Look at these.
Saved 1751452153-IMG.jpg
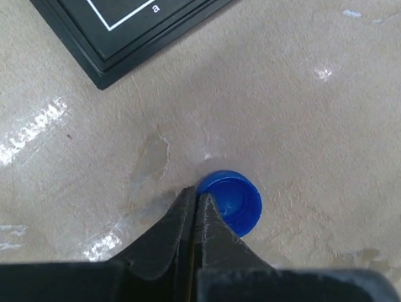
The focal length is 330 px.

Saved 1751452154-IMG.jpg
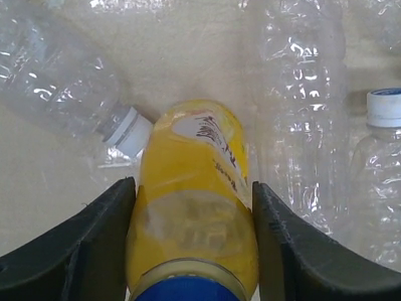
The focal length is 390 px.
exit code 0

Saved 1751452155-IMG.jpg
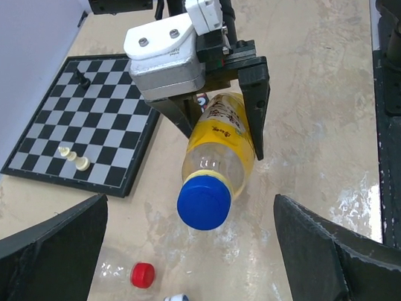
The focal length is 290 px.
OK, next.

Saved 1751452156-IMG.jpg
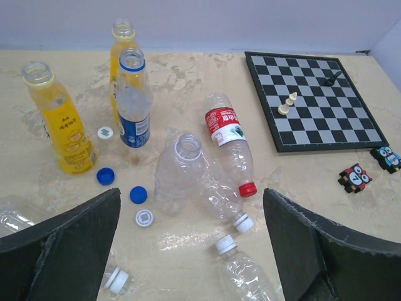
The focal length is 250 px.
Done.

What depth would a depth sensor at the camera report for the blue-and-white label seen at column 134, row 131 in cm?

37.0

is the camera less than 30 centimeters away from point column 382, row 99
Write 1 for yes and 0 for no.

0

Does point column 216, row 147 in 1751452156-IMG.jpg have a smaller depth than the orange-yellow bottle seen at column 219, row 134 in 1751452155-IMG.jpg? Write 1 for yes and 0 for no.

0

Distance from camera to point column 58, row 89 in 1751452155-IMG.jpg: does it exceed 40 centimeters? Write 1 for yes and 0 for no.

1

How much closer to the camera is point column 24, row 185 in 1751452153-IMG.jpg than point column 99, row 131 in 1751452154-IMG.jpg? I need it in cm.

13.3

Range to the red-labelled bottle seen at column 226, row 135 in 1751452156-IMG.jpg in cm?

47.5

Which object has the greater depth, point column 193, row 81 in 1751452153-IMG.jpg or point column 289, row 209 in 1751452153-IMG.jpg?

point column 289, row 209 in 1751452153-IMG.jpg

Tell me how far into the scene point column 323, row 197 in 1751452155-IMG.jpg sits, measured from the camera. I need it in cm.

38.8

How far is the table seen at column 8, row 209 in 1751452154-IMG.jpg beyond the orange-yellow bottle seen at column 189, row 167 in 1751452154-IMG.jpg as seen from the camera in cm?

17.9

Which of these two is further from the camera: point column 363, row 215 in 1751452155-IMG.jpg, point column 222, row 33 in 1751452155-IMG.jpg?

point column 363, row 215 in 1751452155-IMG.jpg

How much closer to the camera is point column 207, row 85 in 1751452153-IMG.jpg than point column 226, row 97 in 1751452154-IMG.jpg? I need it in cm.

14.6

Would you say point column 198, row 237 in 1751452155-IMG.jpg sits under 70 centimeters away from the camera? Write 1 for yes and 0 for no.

1

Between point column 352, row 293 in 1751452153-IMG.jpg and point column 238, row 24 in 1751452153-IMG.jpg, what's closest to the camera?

point column 352, row 293 in 1751452153-IMG.jpg

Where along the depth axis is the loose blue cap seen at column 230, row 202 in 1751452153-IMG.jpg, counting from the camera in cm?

15.8

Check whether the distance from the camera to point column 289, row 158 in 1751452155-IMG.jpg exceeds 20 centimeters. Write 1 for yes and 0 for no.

1

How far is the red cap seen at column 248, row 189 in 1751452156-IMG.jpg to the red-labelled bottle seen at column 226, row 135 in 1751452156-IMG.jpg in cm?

11.1

